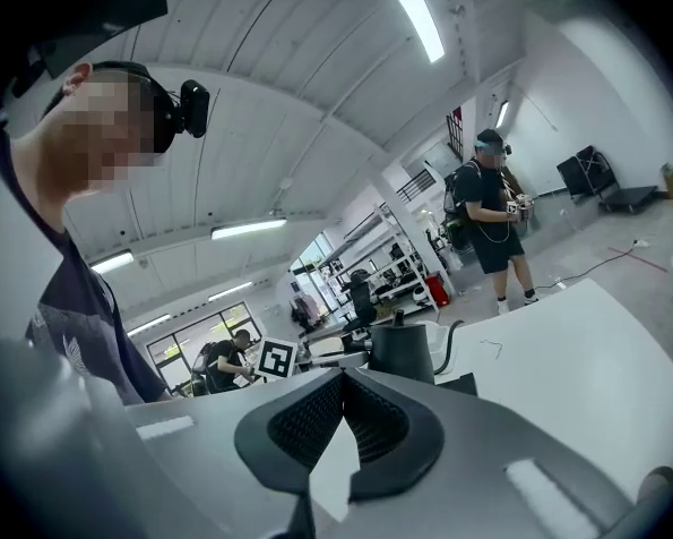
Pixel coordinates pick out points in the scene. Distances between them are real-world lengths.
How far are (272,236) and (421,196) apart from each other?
6.719 metres

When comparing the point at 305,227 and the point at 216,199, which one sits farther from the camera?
the point at 305,227

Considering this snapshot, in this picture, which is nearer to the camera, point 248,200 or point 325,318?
point 248,200

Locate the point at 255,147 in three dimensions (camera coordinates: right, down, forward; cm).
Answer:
(-89.1, -132.9, 156.7)

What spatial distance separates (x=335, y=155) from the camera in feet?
7.677

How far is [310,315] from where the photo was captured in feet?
15.327

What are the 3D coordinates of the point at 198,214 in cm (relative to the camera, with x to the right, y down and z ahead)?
(-180.4, -73.7, 186.6)

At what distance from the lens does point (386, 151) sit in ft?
8.579

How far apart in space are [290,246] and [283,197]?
1994 mm

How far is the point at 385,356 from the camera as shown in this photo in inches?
9.86

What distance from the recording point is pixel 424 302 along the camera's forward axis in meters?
2.470

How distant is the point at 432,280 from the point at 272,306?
13.674 feet

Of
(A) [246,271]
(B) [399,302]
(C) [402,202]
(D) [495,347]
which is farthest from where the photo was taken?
(A) [246,271]

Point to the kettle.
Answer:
(397, 351)

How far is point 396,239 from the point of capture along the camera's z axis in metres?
2.506

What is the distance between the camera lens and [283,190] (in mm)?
2494

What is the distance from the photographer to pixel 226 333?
4162mm

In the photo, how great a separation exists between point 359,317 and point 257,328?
3.127 meters
